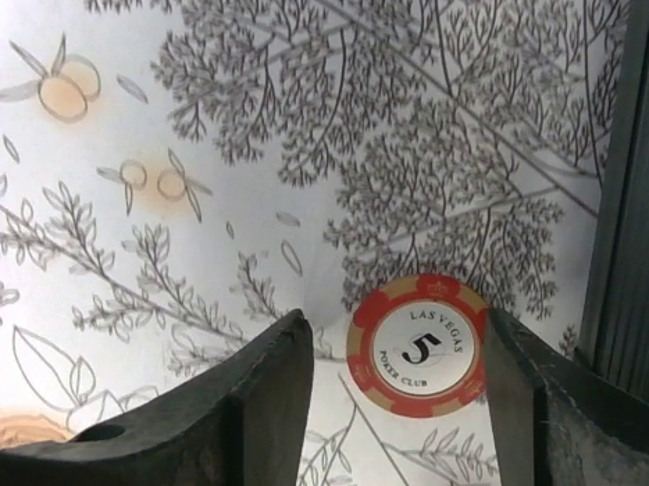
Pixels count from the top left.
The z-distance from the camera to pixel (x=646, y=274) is 106 mm.
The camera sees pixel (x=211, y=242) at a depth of 151 mm.
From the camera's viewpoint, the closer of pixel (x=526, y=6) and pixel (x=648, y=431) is pixel (x=648, y=431).
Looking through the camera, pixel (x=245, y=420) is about 89 mm away.
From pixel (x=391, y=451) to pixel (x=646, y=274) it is 88 mm.
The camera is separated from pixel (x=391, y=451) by 164 mm.
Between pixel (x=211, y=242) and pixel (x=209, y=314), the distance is 19 mm.
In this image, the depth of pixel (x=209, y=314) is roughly 157 mm.
